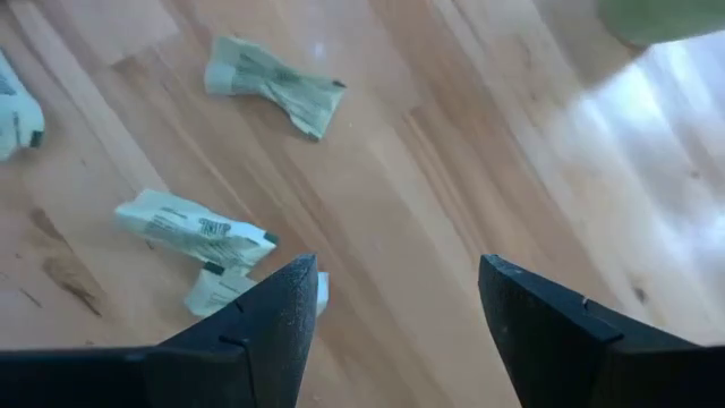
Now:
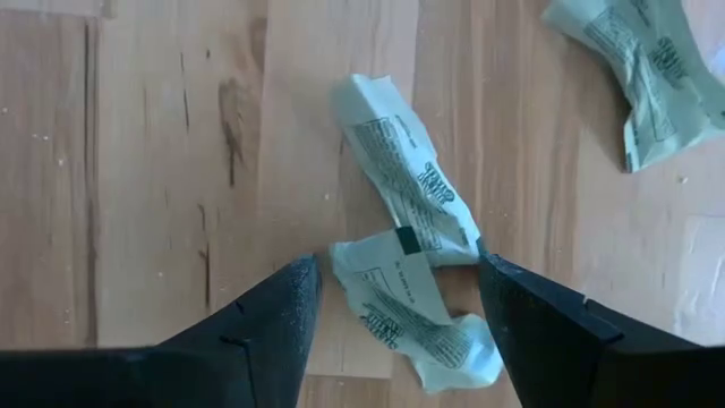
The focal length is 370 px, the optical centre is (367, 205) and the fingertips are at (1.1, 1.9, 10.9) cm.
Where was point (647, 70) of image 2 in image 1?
[278, 88]
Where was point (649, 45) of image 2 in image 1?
[269, 76]
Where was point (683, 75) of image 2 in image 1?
[298, 79]
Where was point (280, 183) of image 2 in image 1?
[127, 291]
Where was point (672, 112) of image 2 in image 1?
[311, 98]
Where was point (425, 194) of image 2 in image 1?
[210, 237]
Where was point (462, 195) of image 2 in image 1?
[237, 217]
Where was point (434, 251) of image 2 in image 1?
[241, 260]
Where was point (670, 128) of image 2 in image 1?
[316, 106]
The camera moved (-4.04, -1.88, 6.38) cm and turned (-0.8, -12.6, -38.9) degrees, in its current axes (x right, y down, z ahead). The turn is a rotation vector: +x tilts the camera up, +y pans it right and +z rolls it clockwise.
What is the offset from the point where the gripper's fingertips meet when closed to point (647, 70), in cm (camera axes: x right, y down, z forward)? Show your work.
In image 1: (278, 88)
Lens distortion: small
Without the rotation = (278, 88) rotated by (0.8, 12.6, 38.9) degrees = (449, 80)
Shift in x = 449 − 647 = -198 px
Pixels from centre = 449 − 367 = 82 px
Depth = (focal length × move right − pixels from centre × move ahead) / shift = (370 × (-4.04) − 82 × 6.38) / (-198) = (-1494.8 − 523.16) / (-198) = -2017.96 / (-198) = 10.2 cm
Right of the camera = (x − centre x) × depth / focal length = (647 − 367) × 10.2 / 370 = 7.7 cm
Down from the camera = (y − centre y) × depth / focal length = (70 − 205) × 10.2 / 370 = -3.7 cm
From the fingertips = (right, down, depth) − fingertips = (7.7, -3.7, 10.2) − (1.1, 1.9, 10.9) = (6.6, -5.6, -0.7) cm
If I closed now, would that point be between the fingertips? no
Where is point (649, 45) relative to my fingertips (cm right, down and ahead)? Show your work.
In image 1: (269, 76)
Lens distortion: small
Without the rotation = (269, 76) rotated by (0.8, 12.6, 38.9) degrees = (449, 65)
Shift in x = 449 − 649 = -200 px
Pixels from centre = 449 − 367 = 82 px
Depth = (focal length × move right − pixels from centre × move ahead) / shift = (370 × (-4.04) − 82 × 6.38) / (-200) = (-1494.8 − 523.16) / (-200) = -2017.96 / (-200) = 10.1 cm
Right of the camera = (x − centre x) × depth / focal length = (649 − 367) × 10.1 / 370 = 7.7 cm
Down from the camera = (y − centre y) × depth / focal length = (45 − 205) × 10.1 / 370 = -4.4 cm
From the fingertips = (right, down, depth) − fingertips = (7.7, -4.4, 10.1) − (1.1, 1.9, 10.9) = (6.6, -6.3, -0.8) cm
If I closed now, would that point be between the fingertips? no
